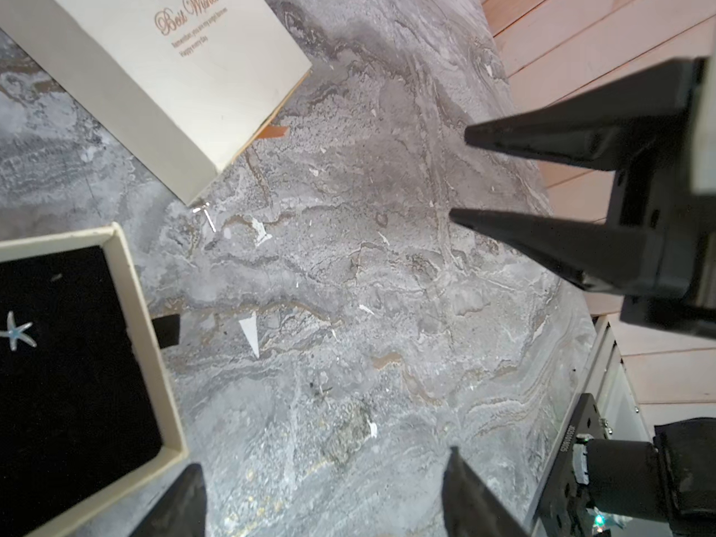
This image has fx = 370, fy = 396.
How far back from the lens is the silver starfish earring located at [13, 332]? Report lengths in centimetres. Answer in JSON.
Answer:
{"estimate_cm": 9.7}
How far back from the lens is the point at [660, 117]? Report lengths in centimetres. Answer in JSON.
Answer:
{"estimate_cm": 13.8}
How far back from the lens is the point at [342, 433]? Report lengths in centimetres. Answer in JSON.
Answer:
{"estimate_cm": 20.1}
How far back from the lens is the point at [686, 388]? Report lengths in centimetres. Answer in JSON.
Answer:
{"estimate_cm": 62.2}
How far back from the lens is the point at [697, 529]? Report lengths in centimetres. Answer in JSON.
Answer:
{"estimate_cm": 33.1}
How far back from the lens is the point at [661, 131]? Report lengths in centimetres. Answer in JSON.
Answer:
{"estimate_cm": 14.6}
